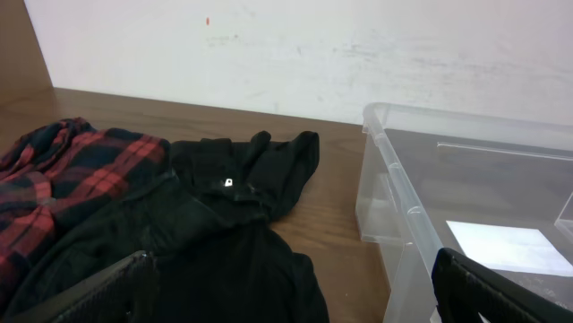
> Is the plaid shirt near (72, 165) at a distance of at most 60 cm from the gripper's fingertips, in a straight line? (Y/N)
Y.
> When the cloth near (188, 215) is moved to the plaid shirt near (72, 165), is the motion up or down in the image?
Up.
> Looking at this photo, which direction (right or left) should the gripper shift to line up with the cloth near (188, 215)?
Left.
